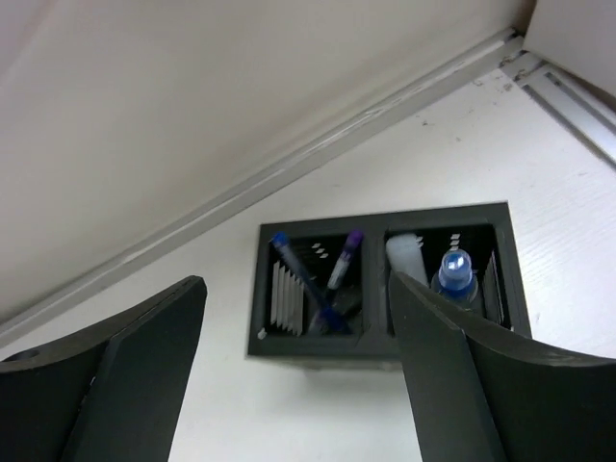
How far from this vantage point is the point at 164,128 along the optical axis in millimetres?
390

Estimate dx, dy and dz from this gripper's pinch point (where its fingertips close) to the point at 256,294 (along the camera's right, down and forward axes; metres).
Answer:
(-0.035, 0.027, 0.141)

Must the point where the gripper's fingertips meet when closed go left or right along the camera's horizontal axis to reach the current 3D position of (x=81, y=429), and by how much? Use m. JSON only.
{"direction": "left", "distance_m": 0.037}

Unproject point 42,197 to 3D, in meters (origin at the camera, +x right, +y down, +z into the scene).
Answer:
(-0.282, -0.038, 0.398)

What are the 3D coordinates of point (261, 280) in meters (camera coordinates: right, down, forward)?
(-0.037, 0.036, 0.293)

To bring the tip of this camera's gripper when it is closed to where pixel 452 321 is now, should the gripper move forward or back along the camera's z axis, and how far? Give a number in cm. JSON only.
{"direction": "back", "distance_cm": 5.7}

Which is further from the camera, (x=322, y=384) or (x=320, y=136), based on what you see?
(x=320, y=136)

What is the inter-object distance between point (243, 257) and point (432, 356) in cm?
37.8

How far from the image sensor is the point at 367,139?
1.558ft

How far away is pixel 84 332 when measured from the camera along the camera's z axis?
0.090 m

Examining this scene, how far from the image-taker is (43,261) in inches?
19.00

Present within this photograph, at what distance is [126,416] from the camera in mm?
86

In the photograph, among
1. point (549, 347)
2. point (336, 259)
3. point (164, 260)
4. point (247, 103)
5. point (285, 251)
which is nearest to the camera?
point (549, 347)

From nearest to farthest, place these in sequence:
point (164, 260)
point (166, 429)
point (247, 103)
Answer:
point (166, 429), point (247, 103), point (164, 260)

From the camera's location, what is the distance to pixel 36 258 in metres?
0.473

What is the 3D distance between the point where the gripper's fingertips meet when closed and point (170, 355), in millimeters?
55

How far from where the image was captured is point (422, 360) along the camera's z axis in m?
0.107

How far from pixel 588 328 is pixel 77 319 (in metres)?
0.577

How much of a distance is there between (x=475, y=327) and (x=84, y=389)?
3.28 inches

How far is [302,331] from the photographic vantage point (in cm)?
34.8

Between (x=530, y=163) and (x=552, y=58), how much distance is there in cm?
14.9

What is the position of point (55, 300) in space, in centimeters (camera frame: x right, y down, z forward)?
(-36.0, 9.5, 53.1)

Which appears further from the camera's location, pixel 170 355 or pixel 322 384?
pixel 322 384

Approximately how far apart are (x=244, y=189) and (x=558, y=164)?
14.33 inches

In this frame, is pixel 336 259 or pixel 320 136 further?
pixel 320 136

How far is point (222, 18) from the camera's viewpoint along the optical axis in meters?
0.320

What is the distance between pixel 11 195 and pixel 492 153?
506mm
